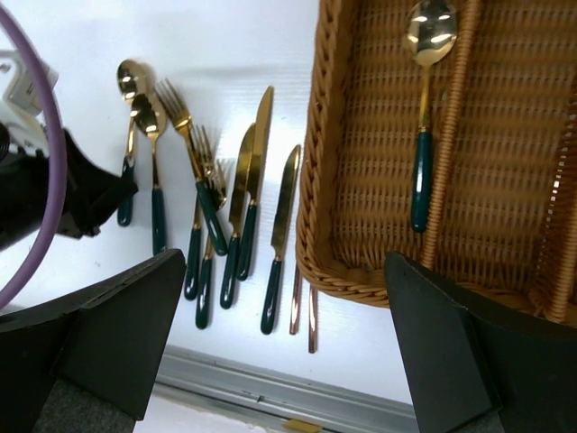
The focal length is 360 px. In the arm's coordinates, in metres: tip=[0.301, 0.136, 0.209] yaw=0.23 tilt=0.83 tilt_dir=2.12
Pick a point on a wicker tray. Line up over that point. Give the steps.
Wicker tray: pixel (315, 180)
Where the gripper would land: (355, 217)
Error right in the image ~ -0.024 m
Error up in the image ~ 0.032 m
Image right, in the arm's axes = (cos(yaw), sin(yaw)) = (cos(0.23), sin(0.23)) = (0.974, 0.228)
Image up, in the arm's axes = (-sin(yaw), cos(yaw)) = (-0.228, 0.974)
Move = error right * image right + error up * image up = -0.024 * (0.974, 0.228) + 0.032 * (-0.228, 0.974) = (-0.031, 0.026) m
Target = tip + move = (0.301, 0.136) + (-0.031, 0.026) = (0.270, 0.162) m
Distance to move = sqrt((-0.031)**2 + 0.026**2) = 0.040 m
Lined up before the move (within 0.02 m)? 0.040 >= 0.02, so no
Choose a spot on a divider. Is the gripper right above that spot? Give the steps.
Divider: pixel (446, 162)
Where the gripper would land: (355, 217)
Error right in the image ~ 0.070 m
Error up in the image ~ 0.046 m
Image right, in the arm's axes = (cos(yaw), sin(yaw)) = (cos(0.23), sin(0.23)) = (0.974, 0.228)
Image up, in the arm's axes = (-sin(yaw), cos(yaw)) = (-0.228, 0.974)
Move = error right * image right + error up * image up = 0.070 * (0.974, 0.228) + 0.046 * (-0.228, 0.974) = (0.058, 0.061) m
Target = tip + move = (0.301, 0.136) + (0.058, 0.061) = (0.359, 0.197) m
Distance to move = sqrt(0.058**2 + 0.061**2) = 0.084 m
Lined up (within 0.02 m)? 0.084 >= 0.02, so no
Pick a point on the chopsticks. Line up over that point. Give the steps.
Chopsticks: pixel (312, 316)
Where the gripper would land: (355, 217)
Error right in the image ~ -0.043 m
Error up in the image ~ -0.102 m
Image right, in the arm's axes = (cos(yaw), sin(yaw)) = (cos(0.23), sin(0.23)) = (0.974, 0.228)
Image up, in the arm's axes = (-sin(yaw), cos(yaw)) = (-0.228, 0.974)
Move = error right * image right + error up * image up = -0.043 * (0.974, 0.228) + (-0.102) * (-0.228, 0.974) = (-0.019, -0.109) m
Target = tip + move = (0.301, 0.136) + (-0.019, -0.109) = (0.282, 0.027) m
Distance to move = sqrt((-0.019)**2 + (-0.109)**2) = 0.111 m
Lined up before the move (within 0.02 m)? 0.111 >= 0.02, so no
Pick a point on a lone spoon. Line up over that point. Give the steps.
Lone spoon: pixel (422, 135)
Where the gripper would land: (355, 217)
Error right in the image ~ 0.054 m
Error up in the image ~ 0.069 m
Image right, in the arm's axes = (cos(yaw), sin(yaw)) = (cos(0.23), sin(0.23)) = (0.974, 0.228)
Image up, in the arm's axes = (-sin(yaw), cos(yaw)) = (-0.228, 0.974)
Move = error right * image right + error up * image up = 0.054 * (0.974, 0.228) + 0.069 * (-0.228, 0.974) = (0.037, 0.080) m
Target = tip + move = (0.301, 0.136) + (0.037, 0.080) = (0.338, 0.216) m
Distance to move = sqrt(0.037**2 + 0.080**2) = 0.088 m
Lined up before the move (within 0.02 m)? 0.088 >= 0.02, so no
